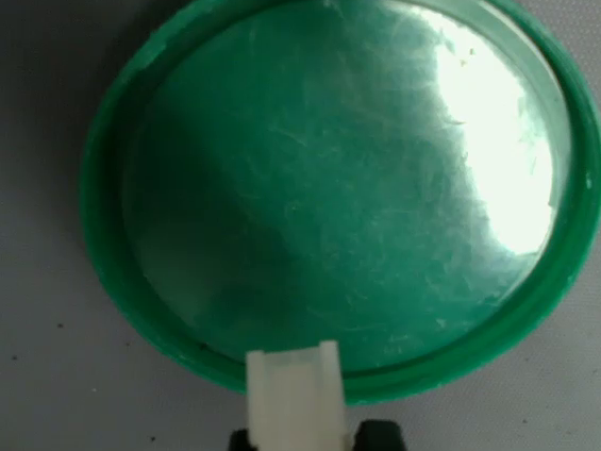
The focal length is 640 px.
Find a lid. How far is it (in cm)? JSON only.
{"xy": [354, 160], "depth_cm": 11.0}
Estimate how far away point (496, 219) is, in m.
0.116
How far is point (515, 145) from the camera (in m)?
0.109
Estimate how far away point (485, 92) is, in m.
0.104
